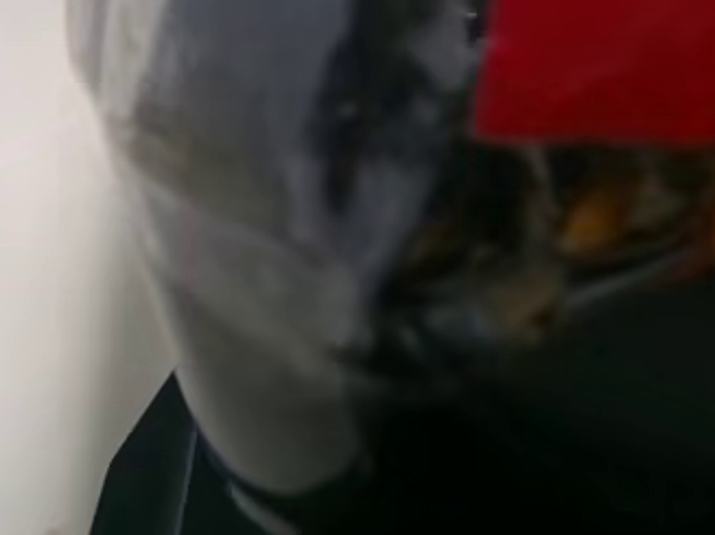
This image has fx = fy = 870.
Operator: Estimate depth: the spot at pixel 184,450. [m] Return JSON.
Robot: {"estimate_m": 0.065}
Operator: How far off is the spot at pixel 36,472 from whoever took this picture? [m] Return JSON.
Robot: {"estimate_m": 0.156}
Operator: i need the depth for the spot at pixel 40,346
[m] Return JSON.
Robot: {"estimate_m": 0.175}
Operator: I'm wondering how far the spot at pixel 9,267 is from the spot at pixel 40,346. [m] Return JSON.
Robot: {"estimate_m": 0.025}
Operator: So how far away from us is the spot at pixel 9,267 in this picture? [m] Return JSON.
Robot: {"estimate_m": 0.190}
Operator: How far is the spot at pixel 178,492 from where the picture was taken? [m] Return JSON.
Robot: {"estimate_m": 0.063}
